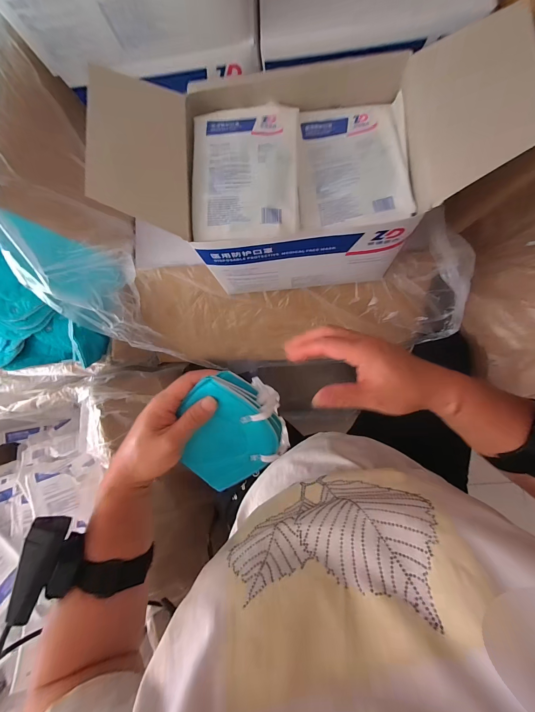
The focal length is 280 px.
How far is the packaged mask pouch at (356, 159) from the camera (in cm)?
34.6
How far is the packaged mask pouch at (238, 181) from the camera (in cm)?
33.4
